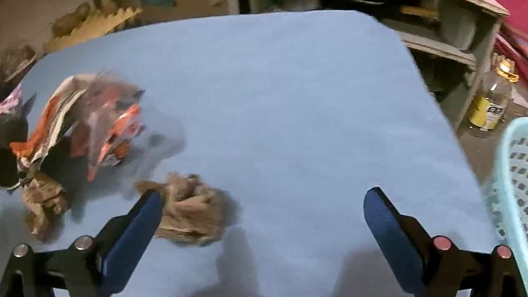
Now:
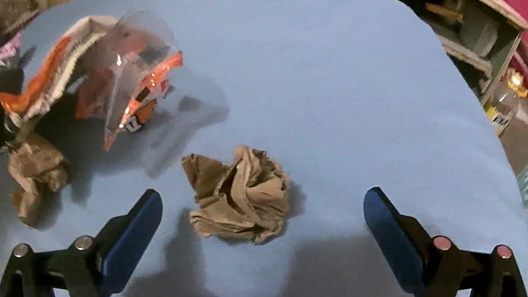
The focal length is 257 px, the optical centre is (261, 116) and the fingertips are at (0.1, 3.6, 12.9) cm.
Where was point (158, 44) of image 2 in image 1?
[129, 93]
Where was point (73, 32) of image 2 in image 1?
[61, 90]
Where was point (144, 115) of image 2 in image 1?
[121, 152]
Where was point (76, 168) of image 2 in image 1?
[73, 196]
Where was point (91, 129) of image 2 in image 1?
[80, 166]
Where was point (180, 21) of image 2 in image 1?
[153, 64]
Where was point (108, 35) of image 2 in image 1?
[88, 91]
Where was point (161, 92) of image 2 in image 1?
[131, 133]
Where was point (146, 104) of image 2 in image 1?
[120, 144]
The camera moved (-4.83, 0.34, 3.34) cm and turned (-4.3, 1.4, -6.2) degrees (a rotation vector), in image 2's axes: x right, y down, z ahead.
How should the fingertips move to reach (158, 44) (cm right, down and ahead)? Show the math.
In image 1: (129, 93)
Lens distortion: too large to triangulate
Depth ≈ 13.6 cm
Right of the camera ≈ -6.0 cm
Down from the camera ≈ -4.2 cm
Offset = (right, down, depth) − fingertips = (-6.0, -4.2, 13.6) − (0.1, 3.6, 12.9) = (-6.1, -7.8, 0.7) cm
Between the fingers? no
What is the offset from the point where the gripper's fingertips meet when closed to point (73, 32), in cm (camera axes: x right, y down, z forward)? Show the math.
In image 1: (61, 90)
Lens distortion: too large to triangulate
Depth ≈ 15.1 cm
Right of the camera ≈ -14.6 cm
Down from the camera ≈ -6.5 cm
Offset = (right, down, depth) − fingertips = (-14.6, -6.5, 15.1) − (0.1, 3.6, 12.9) = (-14.7, -10.1, 2.2) cm
Between the fingers? no
